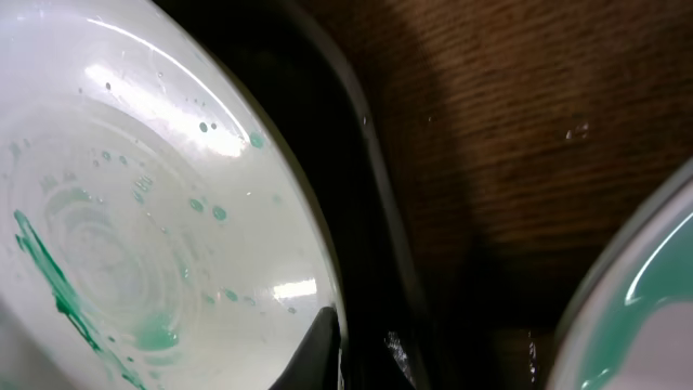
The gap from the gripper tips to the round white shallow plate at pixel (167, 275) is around 6.3 cm.
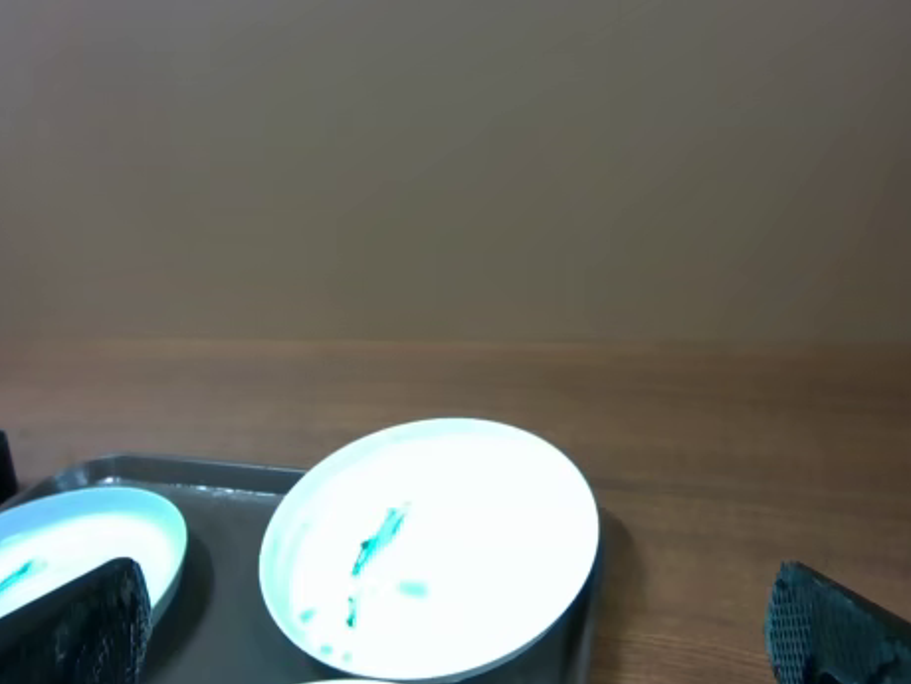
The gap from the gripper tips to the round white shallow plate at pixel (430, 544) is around 27.9 cm.
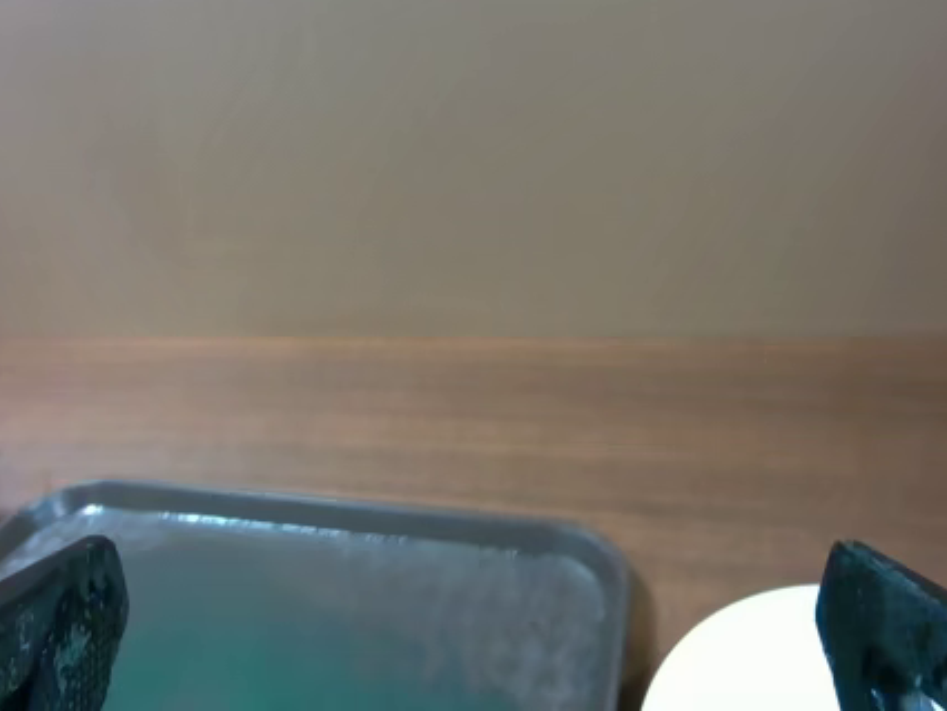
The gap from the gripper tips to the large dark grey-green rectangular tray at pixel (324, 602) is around 33.3 cm.
